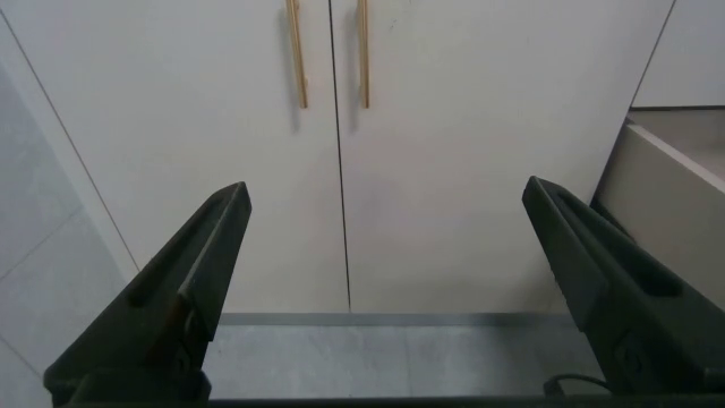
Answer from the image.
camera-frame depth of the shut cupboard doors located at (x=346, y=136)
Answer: Roughly 53.4 centimeters.
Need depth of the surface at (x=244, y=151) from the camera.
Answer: Roughly 54.5 centimeters.
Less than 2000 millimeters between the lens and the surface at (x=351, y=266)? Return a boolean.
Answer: True
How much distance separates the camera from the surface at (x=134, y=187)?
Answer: Roughly 57.6 centimeters.
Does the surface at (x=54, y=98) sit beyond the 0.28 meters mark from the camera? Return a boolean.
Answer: True
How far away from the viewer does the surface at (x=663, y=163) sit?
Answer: Roughly 47.7 centimeters.
